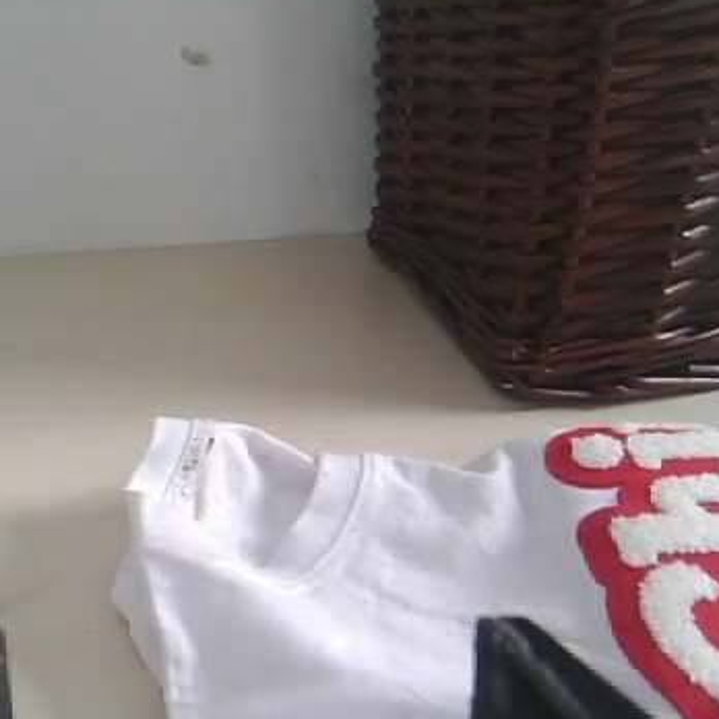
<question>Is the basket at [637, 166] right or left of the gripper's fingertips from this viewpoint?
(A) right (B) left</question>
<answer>(A) right</answer>
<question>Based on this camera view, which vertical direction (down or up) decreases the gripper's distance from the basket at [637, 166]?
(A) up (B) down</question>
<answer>(A) up</answer>
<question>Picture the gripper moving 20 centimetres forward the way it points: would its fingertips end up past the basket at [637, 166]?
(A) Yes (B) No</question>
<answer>(B) No</answer>
